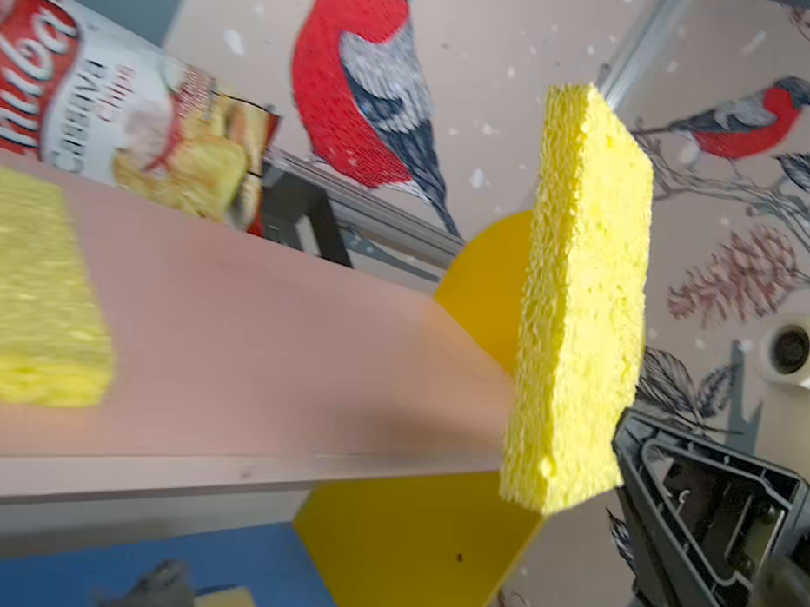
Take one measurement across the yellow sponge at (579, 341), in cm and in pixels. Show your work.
Actual span ≈ 12.0 cm
Opposite edges: (559, 510), (609, 107)
Apparent span = sqrt((609 - 559)^2 + (510 - 107)^2) = 406 px
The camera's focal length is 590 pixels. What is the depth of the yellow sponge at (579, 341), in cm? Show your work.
Depth = focal length * actual span / apparent span = 590 * 12.0 / 406 = 17.4 cm
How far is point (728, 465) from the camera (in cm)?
23.2
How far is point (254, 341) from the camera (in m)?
0.273
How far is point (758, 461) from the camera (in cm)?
23.1
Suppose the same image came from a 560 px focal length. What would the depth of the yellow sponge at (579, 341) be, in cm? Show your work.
Depth = focal length * actual span / apparent span = 560 * 12.0 / 406 = 16.6 cm
